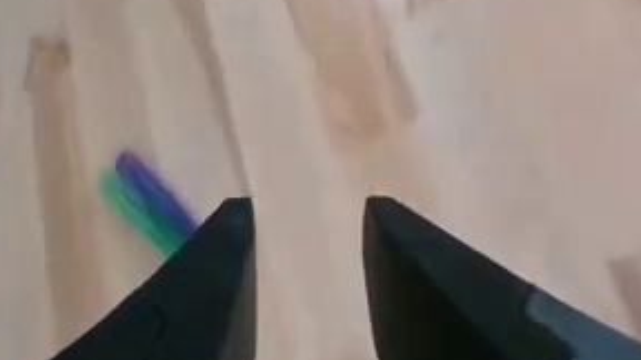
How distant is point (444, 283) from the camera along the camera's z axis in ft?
0.273

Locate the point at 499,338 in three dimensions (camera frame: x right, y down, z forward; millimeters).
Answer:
(16, 15, 71)

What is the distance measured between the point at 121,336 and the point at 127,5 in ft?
1.200

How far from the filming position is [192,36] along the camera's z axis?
379 mm

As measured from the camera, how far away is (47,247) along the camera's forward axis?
0.383 meters

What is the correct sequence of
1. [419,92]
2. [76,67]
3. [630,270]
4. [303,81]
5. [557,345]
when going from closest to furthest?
1. [557,345]
2. [630,270]
3. [419,92]
4. [303,81]
5. [76,67]

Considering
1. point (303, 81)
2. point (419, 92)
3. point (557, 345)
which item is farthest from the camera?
point (303, 81)

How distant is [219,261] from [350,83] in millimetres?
259

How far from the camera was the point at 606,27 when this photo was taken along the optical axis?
29.8cm

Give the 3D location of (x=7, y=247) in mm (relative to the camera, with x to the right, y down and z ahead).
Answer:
(-173, 38, 393)

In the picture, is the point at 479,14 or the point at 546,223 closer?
the point at 546,223

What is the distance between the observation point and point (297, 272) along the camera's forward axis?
32.5 cm

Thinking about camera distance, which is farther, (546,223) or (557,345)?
(546,223)

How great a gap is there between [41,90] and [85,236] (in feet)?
0.328

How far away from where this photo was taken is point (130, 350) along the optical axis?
0.065 meters

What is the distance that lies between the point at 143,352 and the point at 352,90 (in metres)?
0.278

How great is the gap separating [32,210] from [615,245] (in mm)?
291

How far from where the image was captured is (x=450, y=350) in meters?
0.082

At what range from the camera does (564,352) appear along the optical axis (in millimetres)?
68

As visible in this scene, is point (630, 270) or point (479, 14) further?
point (479, 14)

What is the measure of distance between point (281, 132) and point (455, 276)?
26.4 cm

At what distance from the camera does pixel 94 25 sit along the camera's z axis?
40.9cm

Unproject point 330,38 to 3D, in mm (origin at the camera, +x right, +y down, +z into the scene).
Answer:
(4, -68, 346)
